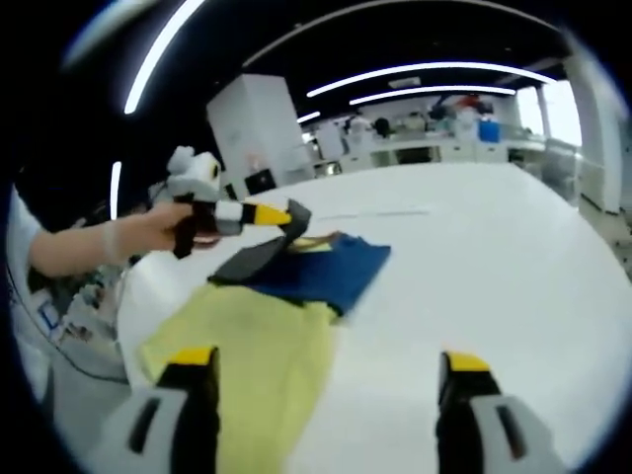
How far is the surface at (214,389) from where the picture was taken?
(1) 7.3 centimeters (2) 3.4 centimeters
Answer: (1) 7.3 centimeters
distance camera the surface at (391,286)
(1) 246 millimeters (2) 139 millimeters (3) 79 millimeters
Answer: (1) 246 millimeters
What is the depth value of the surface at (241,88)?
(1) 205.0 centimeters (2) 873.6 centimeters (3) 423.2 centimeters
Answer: (1) 205.0 centimeters
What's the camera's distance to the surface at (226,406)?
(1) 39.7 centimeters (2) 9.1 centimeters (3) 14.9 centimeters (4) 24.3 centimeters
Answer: (3) 14.9 centimeters
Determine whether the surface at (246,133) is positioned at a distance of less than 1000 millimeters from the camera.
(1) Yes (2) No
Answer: (2) No
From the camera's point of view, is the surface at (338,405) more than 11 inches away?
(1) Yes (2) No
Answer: (2) No
